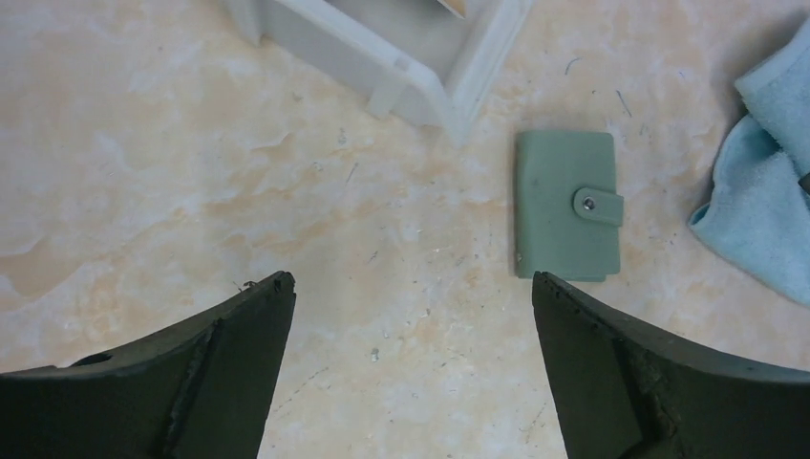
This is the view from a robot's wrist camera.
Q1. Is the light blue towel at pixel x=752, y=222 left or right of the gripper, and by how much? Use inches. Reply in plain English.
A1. The left-right offset of the light blue towel at pixel x=752, y=222 with respect to the end effector is 10.9in right.

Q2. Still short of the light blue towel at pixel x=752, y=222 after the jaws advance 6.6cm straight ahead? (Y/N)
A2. Y

